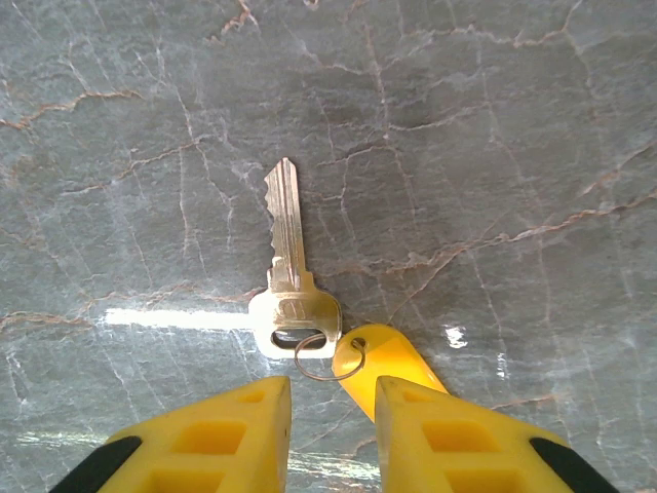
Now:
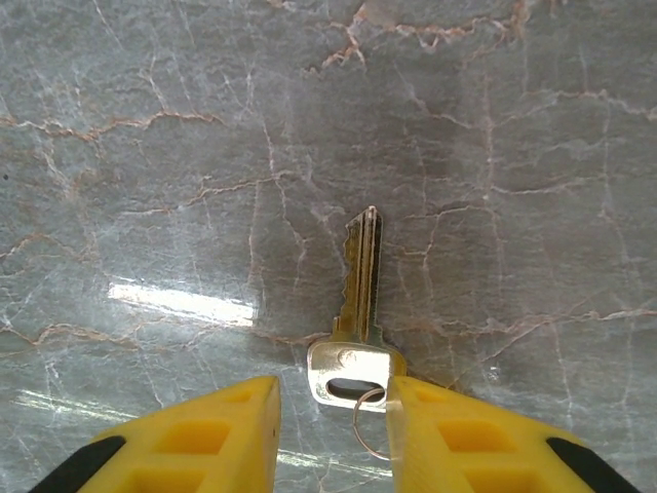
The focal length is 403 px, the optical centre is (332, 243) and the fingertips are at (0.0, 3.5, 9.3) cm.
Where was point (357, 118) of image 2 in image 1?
[260, 77]
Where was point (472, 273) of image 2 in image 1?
[387, 211]
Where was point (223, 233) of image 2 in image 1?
[155, 202]
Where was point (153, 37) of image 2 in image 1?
[67, 24]
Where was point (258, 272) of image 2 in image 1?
[192, 235]
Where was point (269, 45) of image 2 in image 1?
[172, 20]
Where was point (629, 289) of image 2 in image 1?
[530, 207]
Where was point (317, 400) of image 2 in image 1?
[266, 355]
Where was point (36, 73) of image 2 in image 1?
out of view
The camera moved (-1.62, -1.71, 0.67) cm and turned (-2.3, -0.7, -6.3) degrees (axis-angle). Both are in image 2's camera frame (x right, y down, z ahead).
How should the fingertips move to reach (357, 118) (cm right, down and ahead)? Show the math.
Same point in image 1: (260, 77)
Lens distortion: small
With the camera's turn undone = (260, 77) rotated by (2.3, 0.7, 6.3) degrees = (284, 51)
Parallax in x = 284 - 357 = -73 px
Pixels from centre = 284 - 332 = -48 px
Depth = (focal length × move right - pixels from centre × move ahead) / parallax = (403 × (-1.62) - (-48) × 0.67) / (-73) = (-652.86 - (-32.16)) / (-73) = -620.7 / (-73) = 8.5 cm
Right of the camera = (x - centre x) × depth / focal length = (357 - 332) × 8.5 / 403 = 0.5 cm
Down from the camera = (y - centre y) × depth / focal length = (118 - 243) × 8.5 / 403 = -2.6 cm
Offset = (right, down, depth) - fingertips = (0.5, -2.6, 8.5) - (0.0, 3.5, 9.3) = (0.5, -6.1, -0.8) cm
Between the fingers? no
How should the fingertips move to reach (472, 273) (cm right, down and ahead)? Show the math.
Same point in image 1: (387, 211)
Lens distortion: small
With the camera's turn undone = (387, 211) rotated by (2.3, 0.7, 6.3) degrees = (396, 201)
Parallax in x = 396 - 472 = -76 px
Pixels from centre = 396 - 332 = 64 px
Depth = (focal length × move right - pixels from centre × move ahead) / parallax = (403 × (-1.62) - 64 × 0.67) / (-76) = (-652.86 - 42.88) / (-76) = -695.74 / (-76) = 9.2 cm
Right of the camera = (x - centre x) × depth / focal length = (472 - 332) × 9.2 / 403 = 3.2 cm
Down from the camera = (y - centre y) × depth / focal length = (273 - 243) × 9.2 / 403 = 0.7 cm
Offset = (right, down, depth) - fingertips = (3.2, 0.7, 9.2) - (0.0, 3.5, 9.3) = (3.2, -2.8, -0.1) cm
Between the fingers? no
